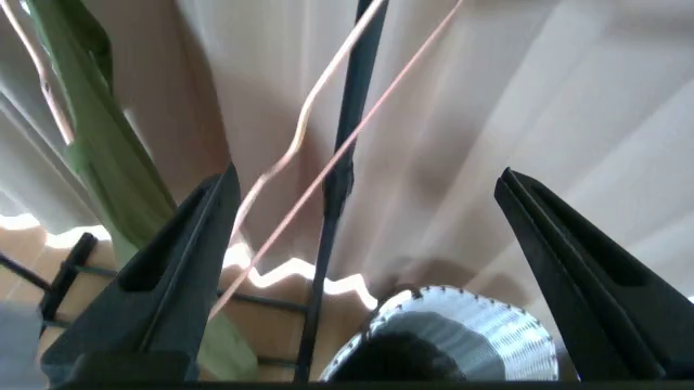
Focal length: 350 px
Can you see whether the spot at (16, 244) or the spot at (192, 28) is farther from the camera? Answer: the spot at (16, 244)
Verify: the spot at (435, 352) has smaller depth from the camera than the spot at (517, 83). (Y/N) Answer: N
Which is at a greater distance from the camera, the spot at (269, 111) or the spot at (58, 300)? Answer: the spot at (58, 300)
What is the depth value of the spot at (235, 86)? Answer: 20.9 inches
